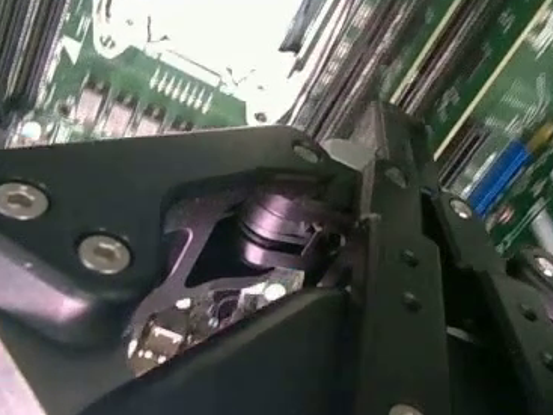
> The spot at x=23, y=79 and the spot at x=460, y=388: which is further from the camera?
I'd go with the spot at x=23, y=79.
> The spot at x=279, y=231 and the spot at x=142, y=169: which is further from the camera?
I'd go with the spot at x=279, y=231.
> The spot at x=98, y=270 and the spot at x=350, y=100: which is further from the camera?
I'd go with the spot at x=350, y=100.
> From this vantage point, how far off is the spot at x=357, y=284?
Depth: 9.0 centimeters.
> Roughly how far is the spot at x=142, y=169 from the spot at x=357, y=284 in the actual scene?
Just about 3.7 centimeters.
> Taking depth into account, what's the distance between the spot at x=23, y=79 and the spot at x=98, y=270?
It's about 16.1 centimeters.
